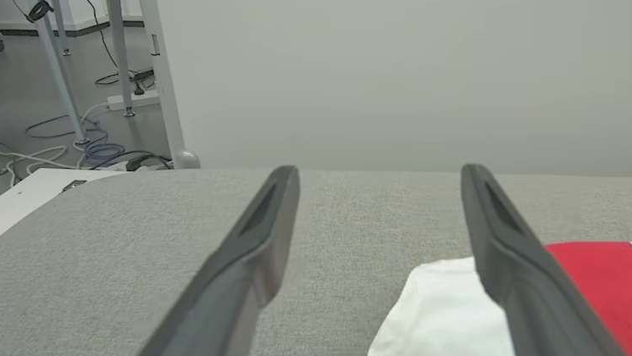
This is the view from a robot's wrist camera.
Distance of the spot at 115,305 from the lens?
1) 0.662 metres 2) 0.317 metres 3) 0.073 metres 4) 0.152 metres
2) 0.317 metres
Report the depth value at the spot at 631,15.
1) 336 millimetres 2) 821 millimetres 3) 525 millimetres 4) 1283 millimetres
3) 525 millimetres
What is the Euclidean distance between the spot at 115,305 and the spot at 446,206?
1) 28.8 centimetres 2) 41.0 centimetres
1) 28.8 centimetres
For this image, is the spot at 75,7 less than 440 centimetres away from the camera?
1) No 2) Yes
2) Yes
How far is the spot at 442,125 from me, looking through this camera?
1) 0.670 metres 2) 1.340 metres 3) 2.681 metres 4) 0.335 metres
1) 0.670 metres
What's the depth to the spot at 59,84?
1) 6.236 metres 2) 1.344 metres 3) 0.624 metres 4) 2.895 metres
2) 1.344 metres
